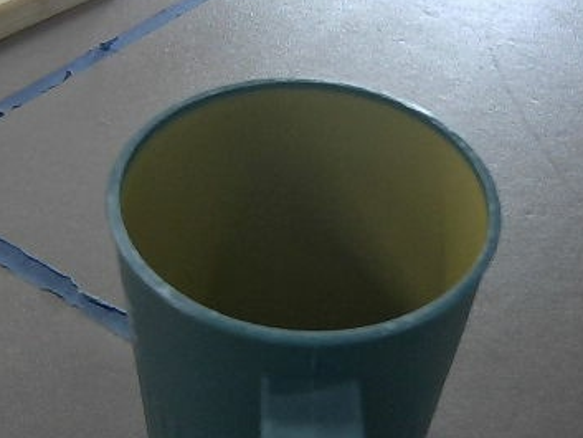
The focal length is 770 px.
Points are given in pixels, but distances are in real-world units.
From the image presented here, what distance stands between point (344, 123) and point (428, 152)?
0.076 feet

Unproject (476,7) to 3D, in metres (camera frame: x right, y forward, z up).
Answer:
(0.109, 0.445, 0.124)

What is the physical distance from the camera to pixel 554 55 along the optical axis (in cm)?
40.8

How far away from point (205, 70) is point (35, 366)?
180 millimetres

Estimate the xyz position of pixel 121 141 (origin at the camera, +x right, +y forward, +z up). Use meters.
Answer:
(-0.071, 0.328, 0.033)

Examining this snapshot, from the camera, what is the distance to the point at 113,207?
0.505ft

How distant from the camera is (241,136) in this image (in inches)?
7.62

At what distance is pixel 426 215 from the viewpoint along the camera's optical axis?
0.634ft

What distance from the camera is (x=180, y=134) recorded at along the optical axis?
18.2 centimetres

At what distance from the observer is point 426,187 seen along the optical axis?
19.0 centimetres

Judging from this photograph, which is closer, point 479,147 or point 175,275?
point 175,275

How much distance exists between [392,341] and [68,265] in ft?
0.548

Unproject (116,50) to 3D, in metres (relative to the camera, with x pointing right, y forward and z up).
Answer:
(-0.085, 0.381, 0.083)

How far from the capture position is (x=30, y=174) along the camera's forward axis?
1.012 feet

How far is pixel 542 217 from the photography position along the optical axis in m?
0.306

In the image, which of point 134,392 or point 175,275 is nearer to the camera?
point 175,275

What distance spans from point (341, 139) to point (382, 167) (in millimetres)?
13

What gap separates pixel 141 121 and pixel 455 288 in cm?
22.6

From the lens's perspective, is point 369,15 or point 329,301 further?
point 369,15

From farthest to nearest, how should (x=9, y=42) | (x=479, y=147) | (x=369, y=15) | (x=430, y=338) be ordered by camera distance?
(x=369, y=15), (x=9, y=42), (x=479, y=147), (x=430, y=338)

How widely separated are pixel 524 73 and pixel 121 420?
27.1 centimetres

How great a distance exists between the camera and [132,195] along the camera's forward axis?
0.556ft

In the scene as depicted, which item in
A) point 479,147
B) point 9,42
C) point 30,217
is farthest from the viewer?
point 9,42
